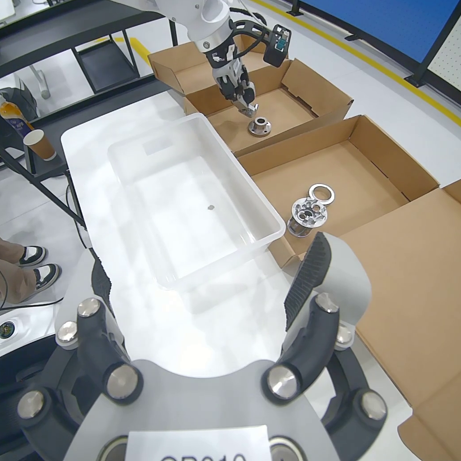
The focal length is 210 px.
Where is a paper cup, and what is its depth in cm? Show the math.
Location: (36, 138)
Edges: (30, 132), (47, 160)
Apparent span = √((47 − 30)² + (160 − 132)²) = 33 px
Real span ≈ 14.6 cm
Depth = focal length × real span / apparent span = 210 × 14.6 / 33 = 92.9 cm
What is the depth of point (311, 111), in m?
0.55
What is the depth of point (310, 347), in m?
0.07
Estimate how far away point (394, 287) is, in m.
0.27
